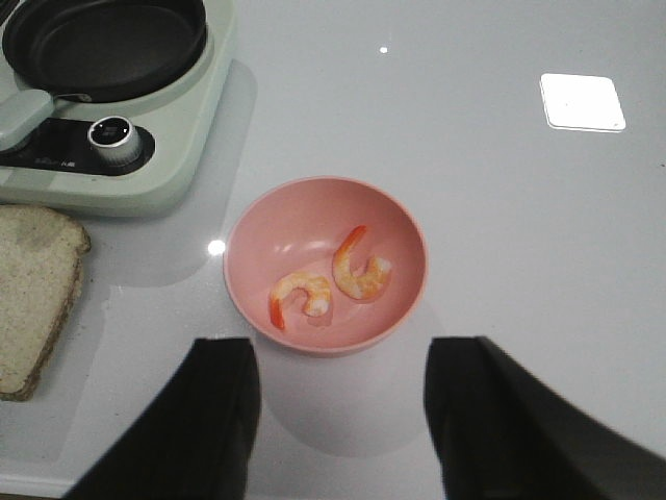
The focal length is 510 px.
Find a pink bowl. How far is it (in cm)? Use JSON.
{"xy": [289, 231], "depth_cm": 37.2}
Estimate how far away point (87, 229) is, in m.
0.403
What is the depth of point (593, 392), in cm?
33.3
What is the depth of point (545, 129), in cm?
46.7
